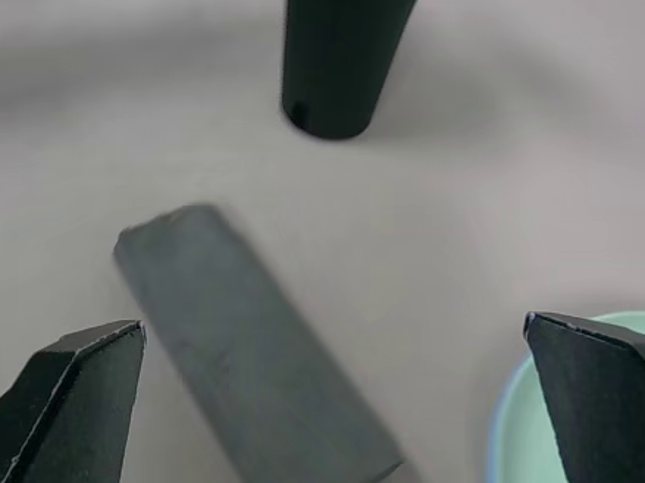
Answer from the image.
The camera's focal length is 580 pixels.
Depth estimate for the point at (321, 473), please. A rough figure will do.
222 mm
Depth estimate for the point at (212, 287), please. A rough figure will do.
264 mm
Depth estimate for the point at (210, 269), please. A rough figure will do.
270 mm
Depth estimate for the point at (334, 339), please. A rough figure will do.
268 mm
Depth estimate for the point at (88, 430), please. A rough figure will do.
74 mm
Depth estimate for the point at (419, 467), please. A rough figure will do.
239 mm
